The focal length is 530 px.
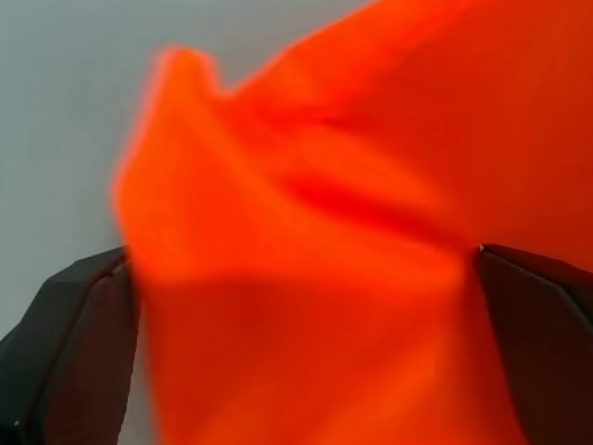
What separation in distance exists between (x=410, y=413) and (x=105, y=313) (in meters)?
0.055

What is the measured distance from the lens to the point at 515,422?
9.2 cm

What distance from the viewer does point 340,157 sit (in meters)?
0.095

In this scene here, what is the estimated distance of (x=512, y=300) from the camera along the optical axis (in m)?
0.087

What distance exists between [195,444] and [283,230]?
0.040 meters

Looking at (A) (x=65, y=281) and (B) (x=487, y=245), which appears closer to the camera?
(A) (x=65, y=281)

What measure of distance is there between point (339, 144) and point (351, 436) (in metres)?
0.051

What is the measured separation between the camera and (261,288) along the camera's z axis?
0.301 ft

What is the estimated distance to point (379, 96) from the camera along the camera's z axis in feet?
0.310

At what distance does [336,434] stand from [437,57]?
6.8 centimetres

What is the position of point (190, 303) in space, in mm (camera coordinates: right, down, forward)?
(-18, 14, 90)

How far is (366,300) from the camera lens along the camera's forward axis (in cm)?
9.5

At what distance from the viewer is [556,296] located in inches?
3.02

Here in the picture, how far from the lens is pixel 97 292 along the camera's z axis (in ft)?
0.241

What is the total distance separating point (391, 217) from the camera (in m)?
0.096

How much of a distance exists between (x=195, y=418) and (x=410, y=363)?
0.128 feet

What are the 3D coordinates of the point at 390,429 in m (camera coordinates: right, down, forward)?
(0.016, 0.036, 0.093)

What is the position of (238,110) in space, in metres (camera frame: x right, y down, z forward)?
(-0.010, -0.020, 0.095)

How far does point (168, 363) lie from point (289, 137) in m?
0.045
